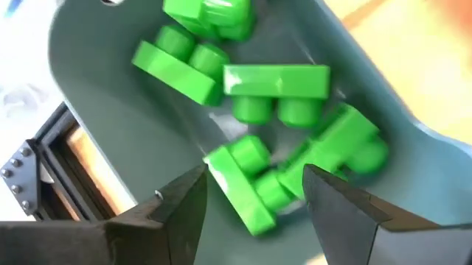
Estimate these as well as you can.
Which direction, right or left, would a robot push the teal bin at x=155, y=132 to get it to the green block at x=258, y=218?
Answer: right
Vertical direction only, in the image: which way is the teal bin at x=155, y=132 from the green block at x=258, y=218, up or down?
Answer: up
